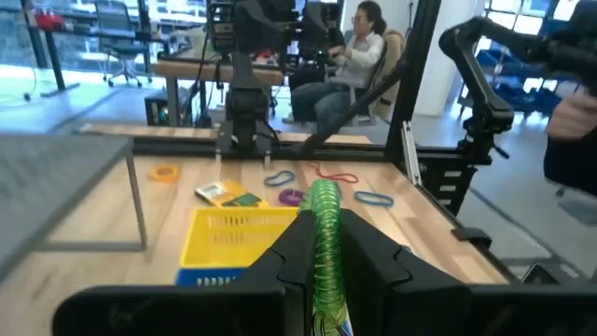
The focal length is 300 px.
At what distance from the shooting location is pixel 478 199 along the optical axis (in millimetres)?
2447

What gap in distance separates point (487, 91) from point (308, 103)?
1863 millimetres

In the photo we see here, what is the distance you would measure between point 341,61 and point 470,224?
4.810 ft

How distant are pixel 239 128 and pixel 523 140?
4704 mm

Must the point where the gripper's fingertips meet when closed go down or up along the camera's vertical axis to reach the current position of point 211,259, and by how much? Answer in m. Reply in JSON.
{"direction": "down", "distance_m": 0.096}

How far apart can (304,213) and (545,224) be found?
2.783 metres

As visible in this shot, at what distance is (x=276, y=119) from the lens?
295.6cm

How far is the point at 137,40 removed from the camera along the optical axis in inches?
139.41

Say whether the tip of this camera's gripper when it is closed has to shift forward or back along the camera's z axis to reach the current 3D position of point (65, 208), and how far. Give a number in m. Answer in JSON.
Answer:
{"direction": "forward", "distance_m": 0.112}

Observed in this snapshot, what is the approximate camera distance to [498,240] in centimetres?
196.8

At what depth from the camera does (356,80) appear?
2.128 m

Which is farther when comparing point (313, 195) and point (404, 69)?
point (404, 69)

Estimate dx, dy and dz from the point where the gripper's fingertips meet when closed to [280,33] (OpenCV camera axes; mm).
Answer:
(-33, -173, 227)

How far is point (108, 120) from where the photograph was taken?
9.870ft

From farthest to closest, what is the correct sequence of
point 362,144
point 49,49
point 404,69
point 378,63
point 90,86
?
1. point 90,86
2. point 49,49
3. point 378,63
4. point 362,144
5. point 404,69

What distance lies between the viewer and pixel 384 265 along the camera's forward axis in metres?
0.066

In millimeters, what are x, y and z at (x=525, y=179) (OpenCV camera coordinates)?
(2185, 86, 2901)

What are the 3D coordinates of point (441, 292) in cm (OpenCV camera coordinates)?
(2.0, 1.7, 4.1)

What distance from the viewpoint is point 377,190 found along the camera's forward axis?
60.9 centimetres

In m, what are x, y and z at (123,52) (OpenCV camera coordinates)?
(-2.137, -1.426, 3.617)

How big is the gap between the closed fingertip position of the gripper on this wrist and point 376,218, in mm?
430

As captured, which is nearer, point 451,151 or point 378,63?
point 451,151

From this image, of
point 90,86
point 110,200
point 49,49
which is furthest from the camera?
point 90,86

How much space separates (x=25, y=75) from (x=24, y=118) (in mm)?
1301

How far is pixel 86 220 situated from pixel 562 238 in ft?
8.810

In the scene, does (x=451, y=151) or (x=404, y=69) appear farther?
(x=451, y=151)

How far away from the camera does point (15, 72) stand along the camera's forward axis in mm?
3666
